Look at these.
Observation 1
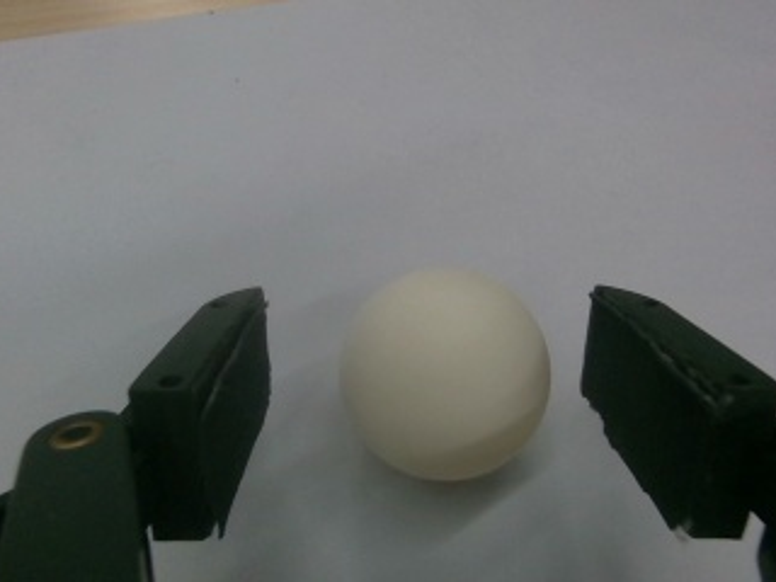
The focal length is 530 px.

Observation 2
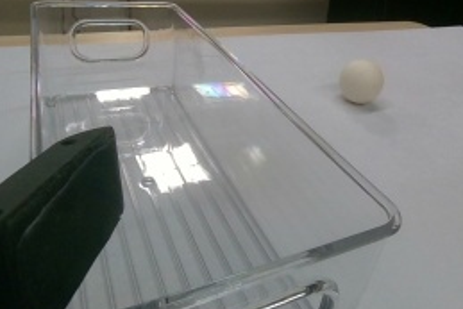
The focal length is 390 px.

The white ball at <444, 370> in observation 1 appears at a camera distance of 8.7 cm.
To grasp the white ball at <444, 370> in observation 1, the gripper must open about 3.7 cm.
